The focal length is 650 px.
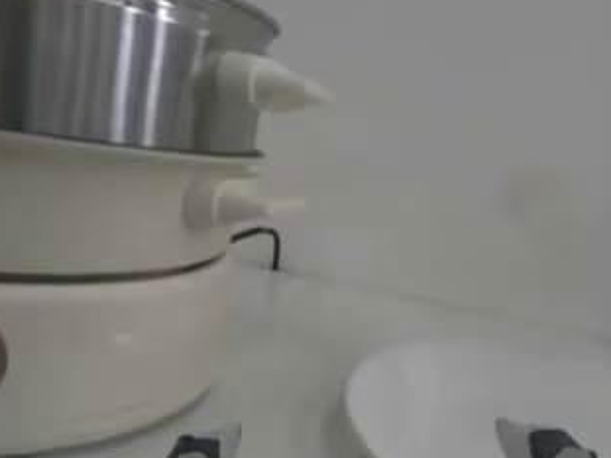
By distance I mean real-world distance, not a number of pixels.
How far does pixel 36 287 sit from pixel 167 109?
0.095m

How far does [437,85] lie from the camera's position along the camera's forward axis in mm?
704

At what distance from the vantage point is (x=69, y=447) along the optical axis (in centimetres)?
31.6

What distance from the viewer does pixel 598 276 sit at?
694mm

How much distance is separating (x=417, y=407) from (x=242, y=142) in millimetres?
194

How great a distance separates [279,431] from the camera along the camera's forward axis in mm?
367

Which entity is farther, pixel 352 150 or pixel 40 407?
pixel 352 150

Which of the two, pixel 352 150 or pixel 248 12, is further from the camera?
pixel 352 150

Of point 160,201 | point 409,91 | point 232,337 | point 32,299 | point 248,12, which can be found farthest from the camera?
point 409,91

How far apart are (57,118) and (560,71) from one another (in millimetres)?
568

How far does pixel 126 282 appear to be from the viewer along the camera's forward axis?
0.300m

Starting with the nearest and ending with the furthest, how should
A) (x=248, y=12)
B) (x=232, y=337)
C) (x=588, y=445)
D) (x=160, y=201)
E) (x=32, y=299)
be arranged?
(x=32, y=299), (x=160, y=201), (x=248, y=12), (x=588, y=445), (x=232, y=337)

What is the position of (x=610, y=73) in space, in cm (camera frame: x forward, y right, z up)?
(67.4, 31.8, 16.2)

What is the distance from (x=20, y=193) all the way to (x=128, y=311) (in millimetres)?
72

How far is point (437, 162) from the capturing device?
71.0 centimetres

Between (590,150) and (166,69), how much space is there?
0.536 metres

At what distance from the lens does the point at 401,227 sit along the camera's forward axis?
723 millimetres

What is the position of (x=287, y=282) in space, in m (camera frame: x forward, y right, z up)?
(0.701, -0.018, -0.058)

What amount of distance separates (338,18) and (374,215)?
0.214 meters

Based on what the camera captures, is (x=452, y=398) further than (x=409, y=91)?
No

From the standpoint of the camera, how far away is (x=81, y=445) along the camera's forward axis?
31.9 cm

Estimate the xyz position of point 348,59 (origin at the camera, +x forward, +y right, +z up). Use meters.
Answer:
(0.718, 0.048, 0.181)

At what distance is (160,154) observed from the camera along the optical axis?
0.288 meters
